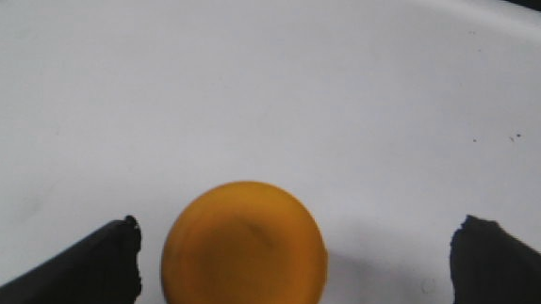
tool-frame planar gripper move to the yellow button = 13mm to the left, 10mm up
